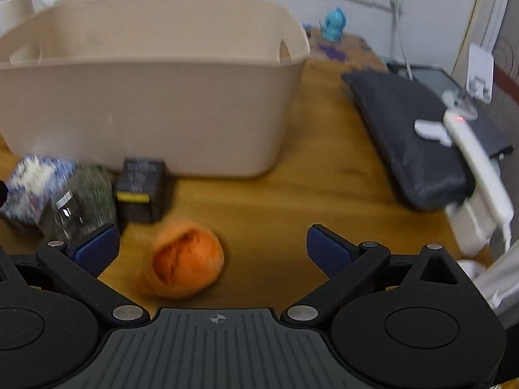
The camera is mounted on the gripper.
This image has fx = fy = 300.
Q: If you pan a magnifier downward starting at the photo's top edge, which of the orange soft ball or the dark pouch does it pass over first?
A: The dark pouch
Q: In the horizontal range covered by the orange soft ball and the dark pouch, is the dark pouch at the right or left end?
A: Right
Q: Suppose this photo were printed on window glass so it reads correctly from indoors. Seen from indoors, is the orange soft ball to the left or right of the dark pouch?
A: Left
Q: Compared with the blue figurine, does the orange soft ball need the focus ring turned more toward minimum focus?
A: Yes
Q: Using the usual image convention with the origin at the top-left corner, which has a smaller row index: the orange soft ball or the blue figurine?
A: The blue figurine
